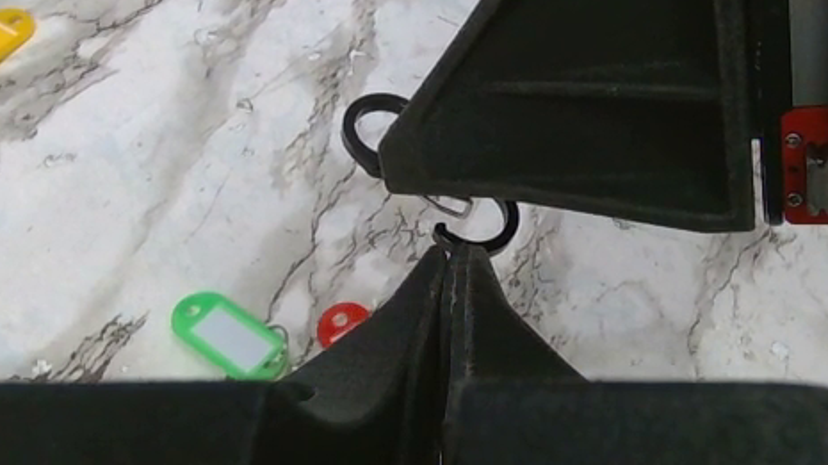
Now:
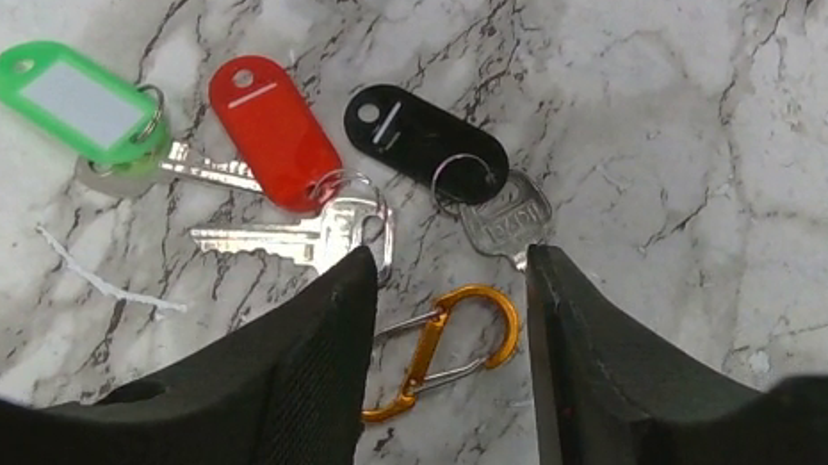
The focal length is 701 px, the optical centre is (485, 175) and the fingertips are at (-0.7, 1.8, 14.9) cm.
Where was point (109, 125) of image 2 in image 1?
[249, 355]
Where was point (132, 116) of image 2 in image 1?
[265, 349]
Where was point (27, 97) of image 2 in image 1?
[195, 333]
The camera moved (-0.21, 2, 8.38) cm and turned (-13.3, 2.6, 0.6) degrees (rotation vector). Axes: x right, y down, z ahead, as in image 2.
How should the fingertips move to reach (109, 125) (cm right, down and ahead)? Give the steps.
Same point in image 1: (249, 355)
Lens distortion: small
With the camera's turn undone = (249, 355) rotated by (13.3, -2.6, -0.6) degrees = (222, 193)
Parallax in x = 222 - 109 = 113 px
Pixels from centre = 222 - 485 = -263 px
Depth = (focal length * move right - pixels from centre * move ahead) / parallax = (701 * (-0.21) - (-263) * 8.38) / 113 = (-147.21 - (-2203.94)) / 113 = 2056.73 / 113 = 18.2 cm
Right of the camera = (x - centre x) * depth / focal length = (109 - 485) * 18.2 / 701 = -9.8 cm
Down from the camera = (y - centre y) * depth / focal length = (125 - 175) * 18.2 / 701 = -1.3 cm
From the fingertips = (right, down, depth) - fingertips = (-9.8, -1.3, 18.2) - (-0.7, 1.8, 14.9) = (-9.1, -3.1, 3.3) cm
Is that point where the fingertips would close? no
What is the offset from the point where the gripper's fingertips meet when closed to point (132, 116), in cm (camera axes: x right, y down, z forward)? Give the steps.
Same point in image 1: (265, 349)
Lens distortion: small
With the camera's turn undone = (265, 349) rotated by (13.3, -2.6, -0.6) degrees = (238, 187)
Parallax in x = 238 - 132 = 106 px
Pixels from centre = 238 - 485 = -247 px
Depth = (focal length * move right - pixels from centre * move ahead) / parallax = (701 * (-0.21) - (-247) * 8.38) / 106 = (-147.21 - (-2069.86)) / 106 = 1922.65 / 106 = 18.1 cm
Right of the camera = (x - centre x) * depth / focal length = (132 - 485) * 18.1 / 701 = -9.1 cm
Down from the camera = (y - centre y) * depth / focal length = (116 - 175) * 18.1 / 701 = -1.5 cm
From the fingertips = (right, down, depth) - fingertips = (-9.1, -1.5, 18.1) - (-0.7, 1.8, 14.9) = (-8.4, -3.3, 3.2) cm
Is that point where the fingertips would close? no
